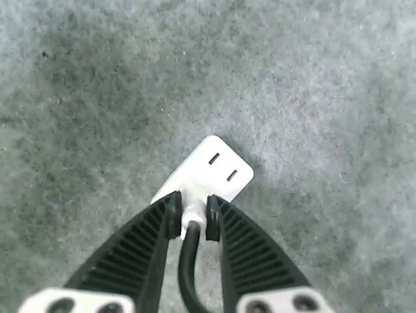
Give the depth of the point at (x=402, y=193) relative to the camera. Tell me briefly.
The depth of the point at (x=402, y=193) is 167 mm.
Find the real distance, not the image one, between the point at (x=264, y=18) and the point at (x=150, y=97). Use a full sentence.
In the real scene, the point at (x=264, y=18) and the point at (x=150, y=97) are separated by 74 mm, point to point.
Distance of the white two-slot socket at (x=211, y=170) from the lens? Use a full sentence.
By my estimate, the white two-slot socket at (x=211, y=170) is 151 mm from the camera.
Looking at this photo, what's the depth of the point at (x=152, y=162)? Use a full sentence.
The estimated depth of the point at (x=152, y=162) from the camera is 158 mm.
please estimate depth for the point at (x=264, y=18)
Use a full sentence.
Along the camera's viewing axis, the point at (x=264, y=18) is 159 mm out.
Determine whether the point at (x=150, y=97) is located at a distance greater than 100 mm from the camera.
Yep
